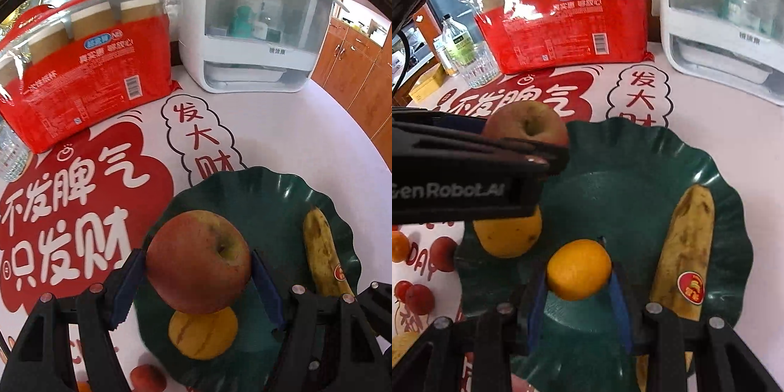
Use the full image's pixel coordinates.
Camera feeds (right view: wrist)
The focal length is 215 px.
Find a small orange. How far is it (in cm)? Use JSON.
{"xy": [579, 268], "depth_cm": 10.6}
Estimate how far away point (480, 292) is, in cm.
15.3
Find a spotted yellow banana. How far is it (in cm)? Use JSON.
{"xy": [686, 244], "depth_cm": 12.0}
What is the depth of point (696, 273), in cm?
11.3
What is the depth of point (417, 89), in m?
0.418
